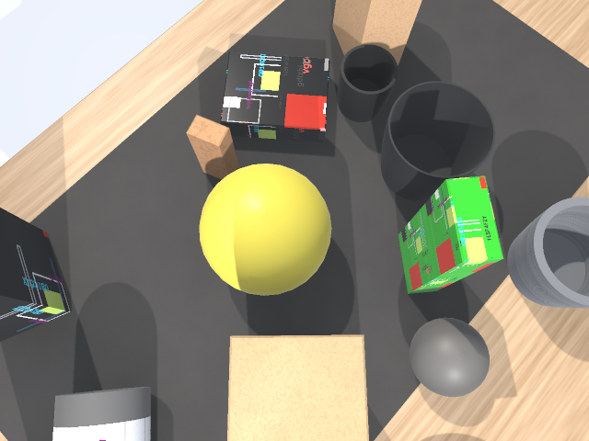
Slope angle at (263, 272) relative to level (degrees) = 50°
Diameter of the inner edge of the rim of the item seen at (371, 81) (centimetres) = 3.2cm
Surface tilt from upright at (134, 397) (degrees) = 32°
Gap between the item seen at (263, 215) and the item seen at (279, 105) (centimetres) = 4.0cm
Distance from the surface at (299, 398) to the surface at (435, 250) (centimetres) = 11.3cm
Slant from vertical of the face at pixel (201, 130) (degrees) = 90°
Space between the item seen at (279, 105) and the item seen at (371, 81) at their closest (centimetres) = 0.6cm
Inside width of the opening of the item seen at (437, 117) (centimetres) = 5.8cm
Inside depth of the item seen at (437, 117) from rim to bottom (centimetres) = 5.4cm
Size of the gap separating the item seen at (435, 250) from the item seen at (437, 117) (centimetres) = 1.5cm
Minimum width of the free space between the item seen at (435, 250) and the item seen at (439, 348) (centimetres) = 1.8cm
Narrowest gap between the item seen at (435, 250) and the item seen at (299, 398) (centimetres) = 5.8cm
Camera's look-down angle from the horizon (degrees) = 73°
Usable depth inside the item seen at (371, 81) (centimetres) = 3.4cm
